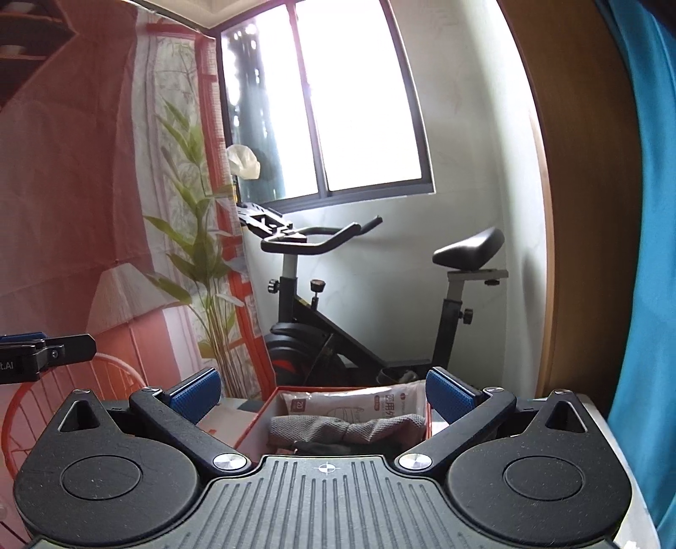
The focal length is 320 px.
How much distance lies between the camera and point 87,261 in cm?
49.2

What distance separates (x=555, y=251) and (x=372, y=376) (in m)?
0.770

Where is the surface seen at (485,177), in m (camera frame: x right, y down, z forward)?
(0.620, -0.454, 1.049)

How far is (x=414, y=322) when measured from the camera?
4.266ft

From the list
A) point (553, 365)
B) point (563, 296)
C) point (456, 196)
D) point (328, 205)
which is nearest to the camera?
point (563, 296)

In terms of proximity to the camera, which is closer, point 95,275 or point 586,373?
point 95,275

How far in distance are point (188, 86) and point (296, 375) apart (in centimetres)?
109.7

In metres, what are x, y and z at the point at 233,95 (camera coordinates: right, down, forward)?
(-0.524, -1.140, 1.486)

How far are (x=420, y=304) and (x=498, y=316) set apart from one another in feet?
1.139

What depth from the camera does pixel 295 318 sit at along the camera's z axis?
1.175 m

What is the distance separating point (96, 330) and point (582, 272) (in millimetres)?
1019

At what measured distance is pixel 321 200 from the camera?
142.8 centimetres

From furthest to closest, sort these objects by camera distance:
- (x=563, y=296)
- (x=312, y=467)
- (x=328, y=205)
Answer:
(x=328, y=205)
(x=563, y=296)
(x=312, y=467)

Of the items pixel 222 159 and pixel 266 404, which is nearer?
pixel 266 404

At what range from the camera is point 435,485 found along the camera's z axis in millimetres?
53

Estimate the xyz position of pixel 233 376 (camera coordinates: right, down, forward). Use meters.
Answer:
(-0.281, 0.252, 0.919)

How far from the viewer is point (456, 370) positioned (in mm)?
1294

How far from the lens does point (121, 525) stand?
1.38 inches

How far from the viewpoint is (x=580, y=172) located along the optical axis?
1.501 ft

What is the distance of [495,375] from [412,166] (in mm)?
1009

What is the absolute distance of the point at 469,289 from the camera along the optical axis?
3.905 feet

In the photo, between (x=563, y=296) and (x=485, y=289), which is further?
(x=485, y=289)

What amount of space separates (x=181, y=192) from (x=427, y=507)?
0.865m
